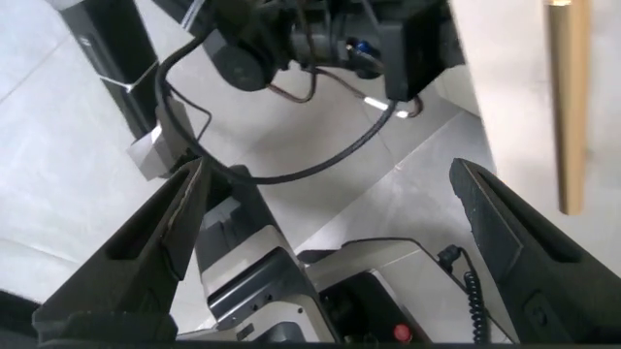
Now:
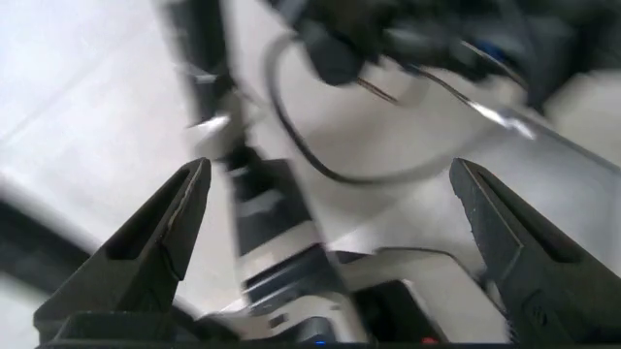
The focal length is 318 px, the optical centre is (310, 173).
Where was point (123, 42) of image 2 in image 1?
[49, 71]
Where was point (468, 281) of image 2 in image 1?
[434, 265]
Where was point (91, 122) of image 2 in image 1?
[29, 157]
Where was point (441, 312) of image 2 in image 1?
[408, 298]
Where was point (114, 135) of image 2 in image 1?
[57, 167]
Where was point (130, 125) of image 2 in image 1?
[72, 155]
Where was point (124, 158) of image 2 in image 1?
[72, 189]
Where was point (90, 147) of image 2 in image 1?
[33, 183]
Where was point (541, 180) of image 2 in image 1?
[491, 157]
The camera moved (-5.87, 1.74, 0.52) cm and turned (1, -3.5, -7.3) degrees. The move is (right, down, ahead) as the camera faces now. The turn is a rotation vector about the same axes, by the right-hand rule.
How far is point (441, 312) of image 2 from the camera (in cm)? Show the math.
Match in image 1: (408, 298)
Lens distortion: small
With the camera's turn undone = (408, 298) rotated by (-1, 3.5, 7.3) degrees = (413, 320)
Disparity in x = 413 − 441 = -28 px
Pixels from centre = 413 − 310 = 103 px
Depth = (focal length × move right − pixels from centre × move ahead) / disparity = (318 × (-5.87) − 103 × 0.52) / (-28) = (-1866.66 − 53.56) / (-28) = -1920.22 / (-28) = 68.6 cm
